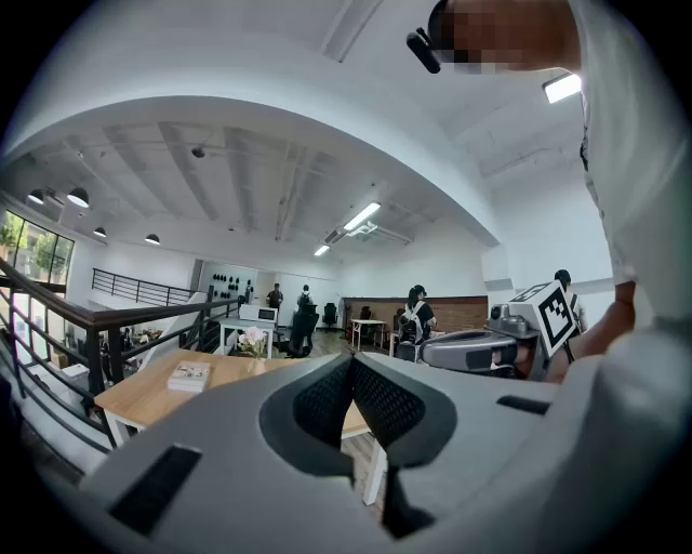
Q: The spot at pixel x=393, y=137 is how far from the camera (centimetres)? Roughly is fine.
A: About 95 cm from the camera.
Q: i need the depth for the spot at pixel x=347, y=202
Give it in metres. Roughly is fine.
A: Roughly 3.55 m from the viewpoint.
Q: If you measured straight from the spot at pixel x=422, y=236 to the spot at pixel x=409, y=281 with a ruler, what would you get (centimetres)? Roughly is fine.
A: I'd say 111 cm.
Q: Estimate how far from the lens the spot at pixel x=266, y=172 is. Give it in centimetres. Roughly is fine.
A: Somewhere near 281 cm.
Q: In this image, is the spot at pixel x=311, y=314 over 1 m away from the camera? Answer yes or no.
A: yes
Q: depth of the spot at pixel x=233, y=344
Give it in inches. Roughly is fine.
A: The depth is 108 in.
